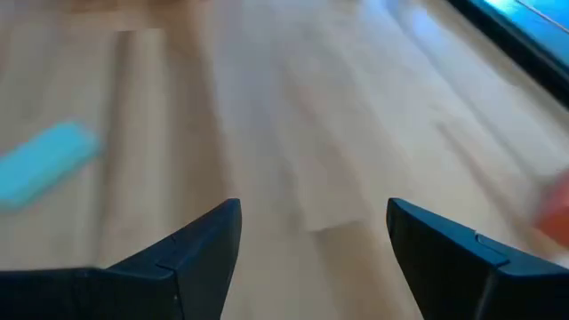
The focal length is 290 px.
**How far in front of the end effector tip, along its axis, is the light blue block?
A) 3.3 inches B) 1.9 inches**
A)

**The light blue block right of the gripper?
A) No B) Yes**
A)

